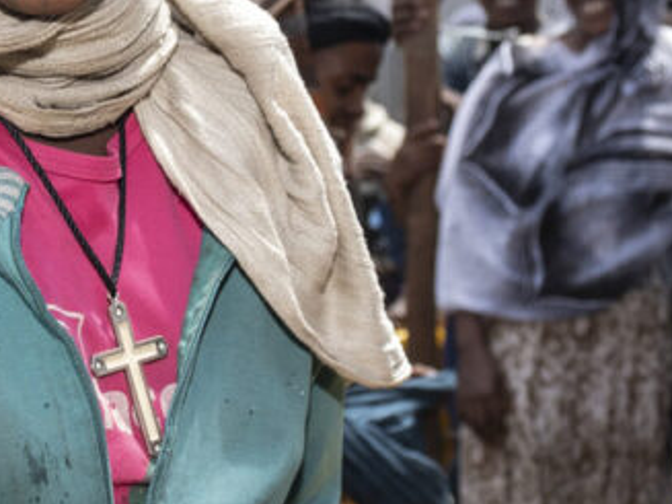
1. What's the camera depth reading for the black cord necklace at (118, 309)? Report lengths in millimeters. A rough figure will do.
1060 mm
